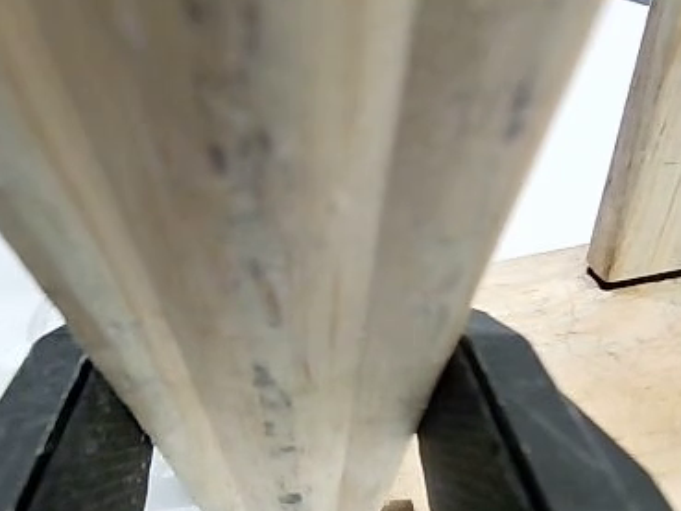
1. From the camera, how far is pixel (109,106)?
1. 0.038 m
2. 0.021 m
1
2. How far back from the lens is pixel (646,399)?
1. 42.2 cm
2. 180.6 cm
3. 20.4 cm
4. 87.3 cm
3
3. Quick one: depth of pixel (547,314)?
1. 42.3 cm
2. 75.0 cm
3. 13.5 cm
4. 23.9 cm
4
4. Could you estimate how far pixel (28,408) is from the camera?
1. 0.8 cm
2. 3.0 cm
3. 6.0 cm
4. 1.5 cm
3
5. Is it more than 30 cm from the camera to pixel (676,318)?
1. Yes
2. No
2
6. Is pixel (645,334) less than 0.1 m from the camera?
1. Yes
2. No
2
